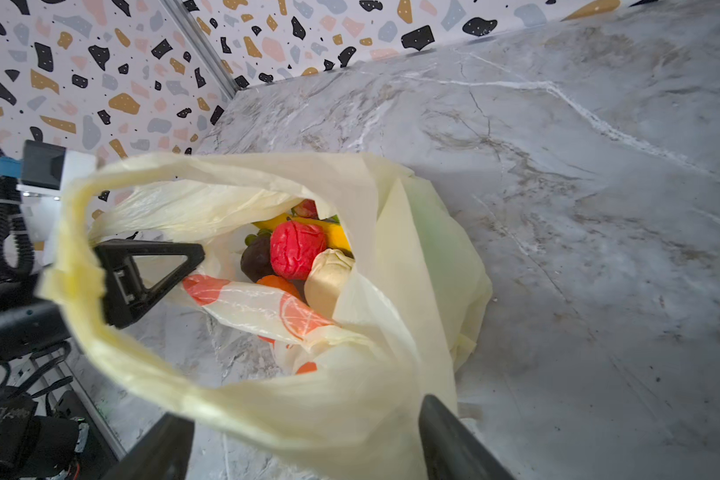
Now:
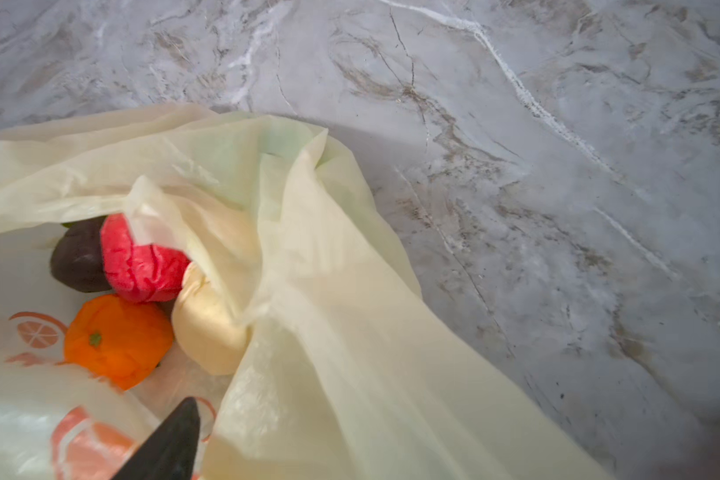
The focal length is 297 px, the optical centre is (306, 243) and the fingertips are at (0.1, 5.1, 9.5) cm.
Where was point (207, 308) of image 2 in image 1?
[325, 276]
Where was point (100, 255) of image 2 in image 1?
[268, 252]
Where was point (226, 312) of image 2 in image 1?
[336, 275]
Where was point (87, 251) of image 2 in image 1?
[261, 252]
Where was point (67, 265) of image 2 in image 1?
[250, 262]
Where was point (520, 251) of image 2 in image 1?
[600, 250]
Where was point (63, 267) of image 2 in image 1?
[247, 263]
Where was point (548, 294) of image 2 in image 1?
[635, 286]
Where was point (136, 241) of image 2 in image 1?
[291, 233]
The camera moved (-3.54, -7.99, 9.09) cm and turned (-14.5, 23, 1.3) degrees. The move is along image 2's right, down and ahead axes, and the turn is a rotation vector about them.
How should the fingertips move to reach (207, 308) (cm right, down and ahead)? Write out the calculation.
In image 1: (325, 276)
Lens distortion: small
Without the rotation = (325, 276) rotated by (14.5, -23, -1.3) degrees = (201, 200)
Shift in y = 200 - 308 = -108 px
Pixels from centre = 200 - 243 = -43 px
Depth = (focal length · move down - pixels from centre · move ahead) / shift = (297 · (-7.99) - (-43) · 9.09) / (-108) = (-2373.03 - (-390.87)) / (-108) = -1982.16 / (-108) = 18.4 cm
Right of the camera ≈ -6.2 cm
Down from the camera ≈ 3.7 cm
From the fingertips = (right, down, depth) - fingertips = (-6.2, 3.7, 18.4) - (0.1, 5.1, 9.5) = (-6.3, -1.4, 8.9) cm
If I closed now, would that point be between the fingertips? no
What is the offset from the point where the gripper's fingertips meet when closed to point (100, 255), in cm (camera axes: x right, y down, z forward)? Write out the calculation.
In image 1: (268, 252)
Lens distortion: small
Without the rotation = (268, 252) rotated by (14.5, -23, -1.3) degrees = (128, 173)
Shift in y = 173 - 255 = -82 px
Pixels from centre = 173 - 243 = -70 px
Depth = (focal length · move down - pixels from centre · move ahead) / shift = (297 · (-7.99) - (-70) · 9.09) / (-82) = (-2373.03 - (-636.3)) / (-82) = -1736.73 / (-82) = 21.2 cm
Right of the camera = (x - centre x) · depth / focal length = (100 - 306) · 21.2 / 297 = -14.7 cm
Down from the camera = (y - centre y) · depth / focal length = (255 - 243) · 21.2 / 297 = 0.9 cm
From the fingertips = (right, down, depth) - fingertips = (-14.7, 0.9, 21.2) - (0.1, 5.1, 9.5) = (-14.8, -4.2, 11.7) cm
If I closed now, would that point be between the fingertips? no
